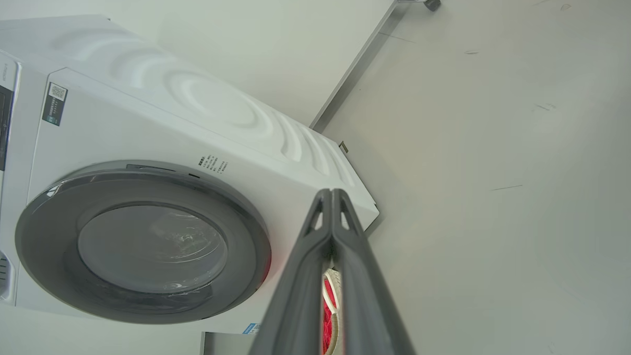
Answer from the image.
Distance, the spot at (448,343) to the spot at (34,140)? In mm, please. Answer in a sentence. -> The real-world distance between the spot at (448,343) and the spot at (34,140) is approximately 718 millimetres.
Tell me which of the spot at (135,290) and the spot at (239,55) is more distant from the lens. Answer in a sentence. -> Comparing the spot at (239,55) and the spot at (135,290), the more distant object is the spot at (239,55).
300 millimetres — is the spot at (425,319) closer than that to the camera? Return a boolean. -> False
Give an estimate of the distance between the spot at (425,319) and the spot at (239,55). In mm, please. Answer in a sentence. -> The spot at (425,319) and the spot at (239,55) sit about 913 millimetres from each other.
Find the distance between the spot at (135,312) and the camera. In mm, please. Answer in a sentence. -> The range from the camera to the spot at (135,312) is 567 millimetres.
distance from camera to the spot at (128,293)? In mm, please. Answer in a sentence. -> The depth at the spot at (128,293) is 558 millimetres.
